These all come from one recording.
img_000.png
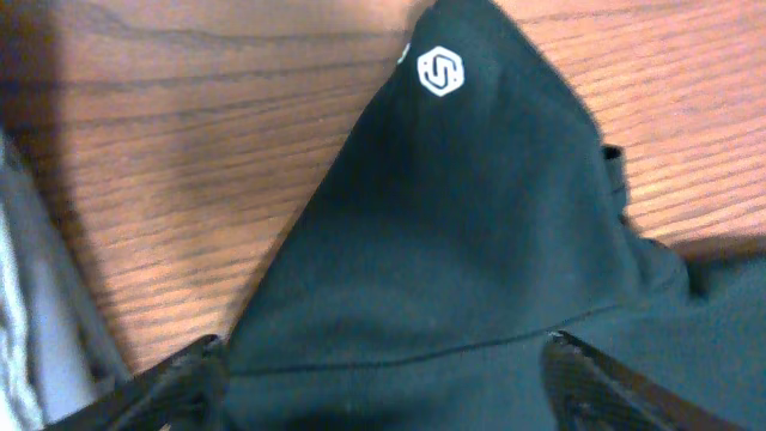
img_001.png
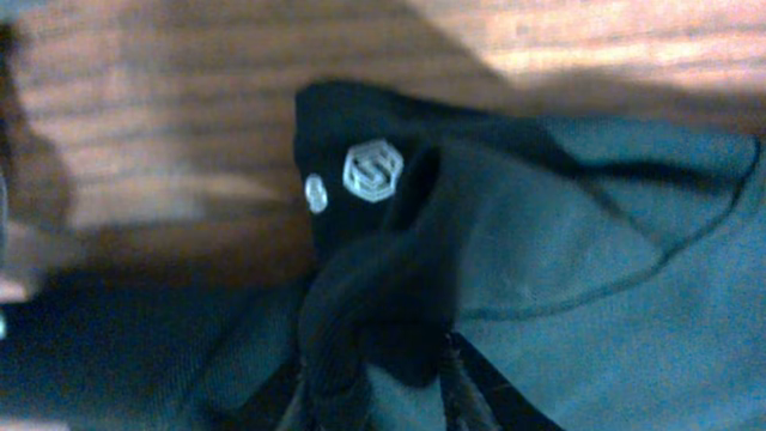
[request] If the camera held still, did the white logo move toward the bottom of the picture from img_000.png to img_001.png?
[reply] yes
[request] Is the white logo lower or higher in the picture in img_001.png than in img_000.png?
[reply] lower
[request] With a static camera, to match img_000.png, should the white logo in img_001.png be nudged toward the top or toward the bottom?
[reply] toward the top
